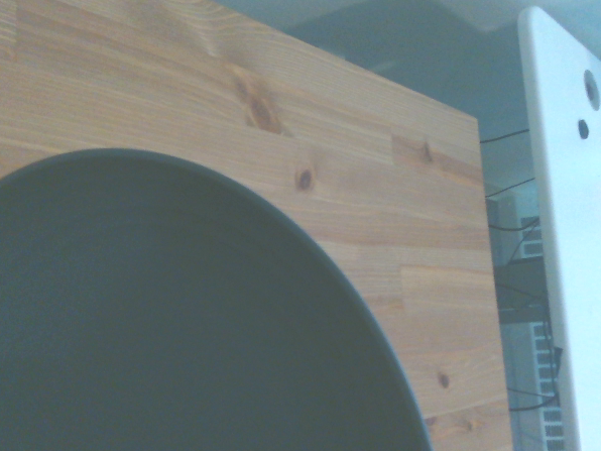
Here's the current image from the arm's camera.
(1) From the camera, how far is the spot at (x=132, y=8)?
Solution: Maybe 0.393 meters.
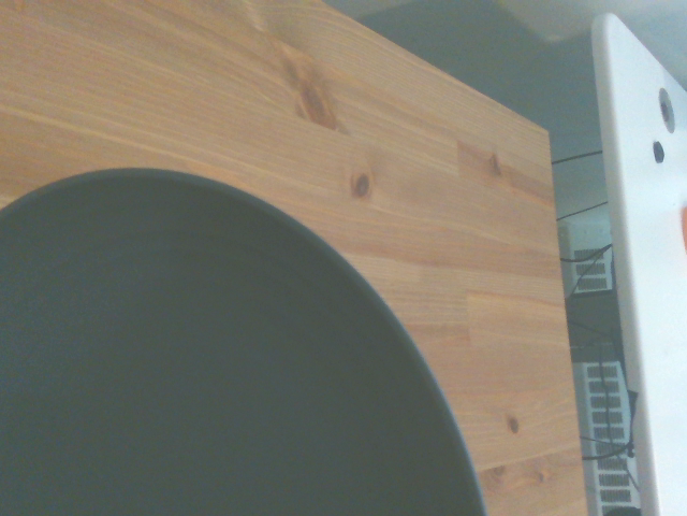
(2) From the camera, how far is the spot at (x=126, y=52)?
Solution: Maybe 0.322 meters.
